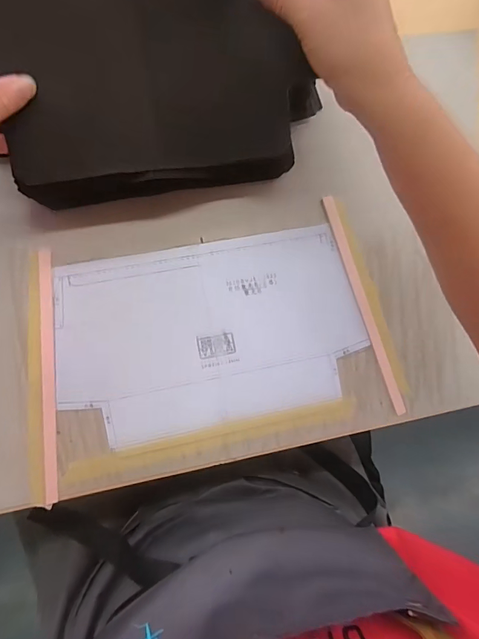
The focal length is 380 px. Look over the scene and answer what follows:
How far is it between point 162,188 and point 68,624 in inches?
17.48

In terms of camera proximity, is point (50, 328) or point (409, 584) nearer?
point (409, 584)

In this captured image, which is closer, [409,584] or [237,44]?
[409,584]

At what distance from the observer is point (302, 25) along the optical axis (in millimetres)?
261

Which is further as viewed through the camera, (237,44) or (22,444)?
(22,444)

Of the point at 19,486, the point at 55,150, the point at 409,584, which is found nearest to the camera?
the point at 409,584

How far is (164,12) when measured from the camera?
0.930 feet

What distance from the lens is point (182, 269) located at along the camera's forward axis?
34.5cm

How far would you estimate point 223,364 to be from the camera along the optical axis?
1.150ft

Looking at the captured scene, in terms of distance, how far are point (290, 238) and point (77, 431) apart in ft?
0.84

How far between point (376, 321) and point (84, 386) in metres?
0.28

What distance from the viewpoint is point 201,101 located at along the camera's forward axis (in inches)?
12.01

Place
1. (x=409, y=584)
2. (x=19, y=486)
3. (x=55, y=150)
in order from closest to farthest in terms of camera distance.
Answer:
(x=409, y=584) → (x=55, y=150) → (x=19, y=486)

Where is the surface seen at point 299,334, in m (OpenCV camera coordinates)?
(0.056, 0.015, 0.361)

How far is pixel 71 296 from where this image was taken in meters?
0.33

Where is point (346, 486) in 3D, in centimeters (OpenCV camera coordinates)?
(12.7, 19.9, 45.6)

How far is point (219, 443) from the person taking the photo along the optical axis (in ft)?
1.14

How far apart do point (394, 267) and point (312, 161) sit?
5.07 inches

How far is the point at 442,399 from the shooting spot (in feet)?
1.24

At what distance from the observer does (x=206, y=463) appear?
1.136 feet

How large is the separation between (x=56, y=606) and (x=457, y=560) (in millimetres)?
397

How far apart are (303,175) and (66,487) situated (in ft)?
1.15

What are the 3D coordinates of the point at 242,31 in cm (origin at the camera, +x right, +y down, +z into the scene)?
(0.2, -21.9, 29.2)
